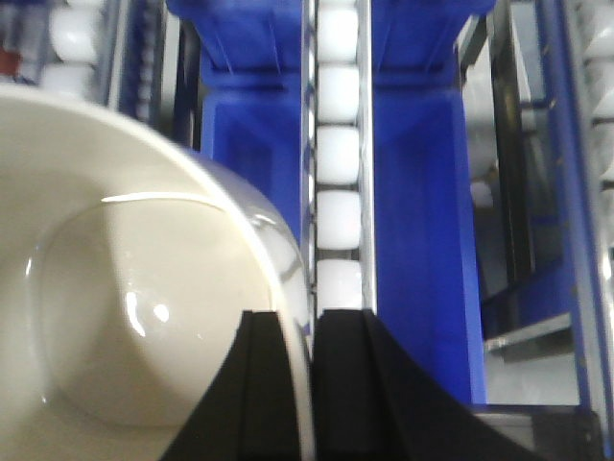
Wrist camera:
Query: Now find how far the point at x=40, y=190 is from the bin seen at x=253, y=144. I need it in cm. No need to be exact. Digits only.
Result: 61
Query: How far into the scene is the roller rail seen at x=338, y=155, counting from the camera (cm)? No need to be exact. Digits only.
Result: 25
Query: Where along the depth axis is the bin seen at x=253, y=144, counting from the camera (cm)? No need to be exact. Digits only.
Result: 76
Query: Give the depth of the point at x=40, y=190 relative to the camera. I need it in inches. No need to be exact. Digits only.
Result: 6
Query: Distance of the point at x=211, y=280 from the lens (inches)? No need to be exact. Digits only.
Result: 7
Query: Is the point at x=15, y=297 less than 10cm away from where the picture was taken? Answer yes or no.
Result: No
